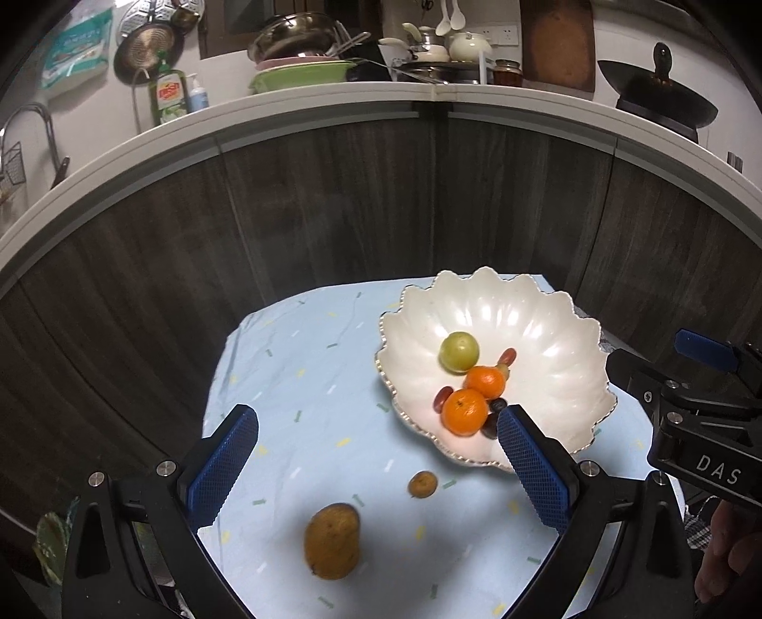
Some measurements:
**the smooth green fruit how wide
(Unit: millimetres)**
46mm

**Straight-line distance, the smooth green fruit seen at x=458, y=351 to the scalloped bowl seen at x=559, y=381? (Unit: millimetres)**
142mm

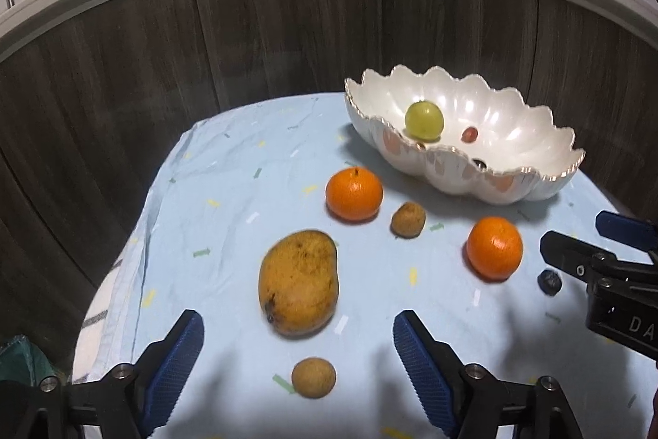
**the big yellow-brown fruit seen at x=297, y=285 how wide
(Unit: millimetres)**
45mm

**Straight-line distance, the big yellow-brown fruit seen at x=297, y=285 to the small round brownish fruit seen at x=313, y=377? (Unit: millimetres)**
49mm

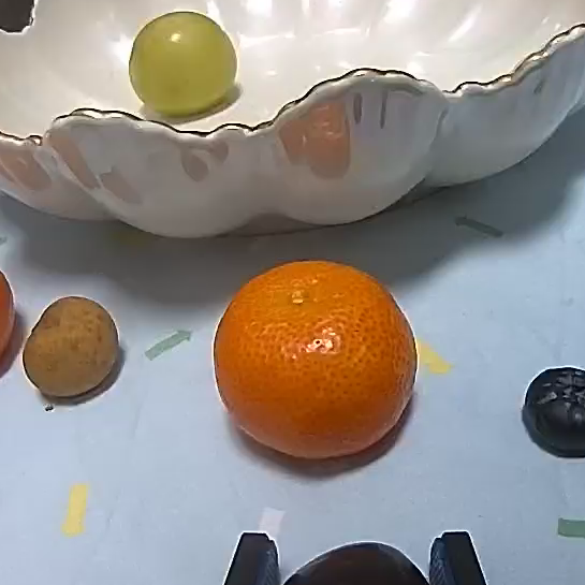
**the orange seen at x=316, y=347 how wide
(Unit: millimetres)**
43mm

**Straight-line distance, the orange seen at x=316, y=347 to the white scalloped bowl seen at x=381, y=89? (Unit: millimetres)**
57mm

